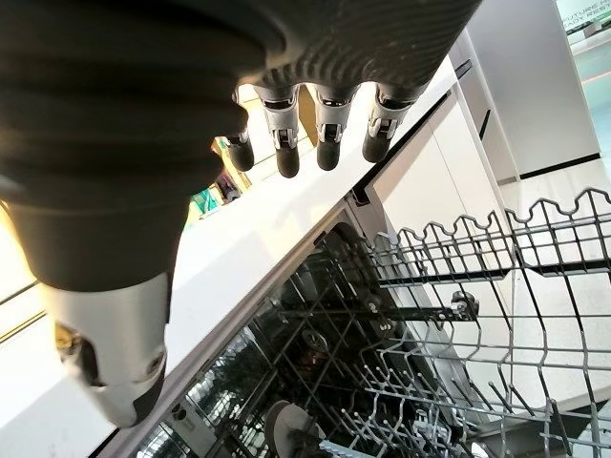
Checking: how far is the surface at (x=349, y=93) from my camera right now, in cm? ~12.8 centimetres
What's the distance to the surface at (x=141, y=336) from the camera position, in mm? ~68 millimetres
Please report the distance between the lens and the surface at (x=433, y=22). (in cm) ~6.7 centimetres
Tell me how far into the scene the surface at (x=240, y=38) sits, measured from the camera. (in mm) ~52 millimetres
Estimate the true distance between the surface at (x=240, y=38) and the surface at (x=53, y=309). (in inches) ~2.4 inches
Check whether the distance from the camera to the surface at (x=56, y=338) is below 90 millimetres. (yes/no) Yes
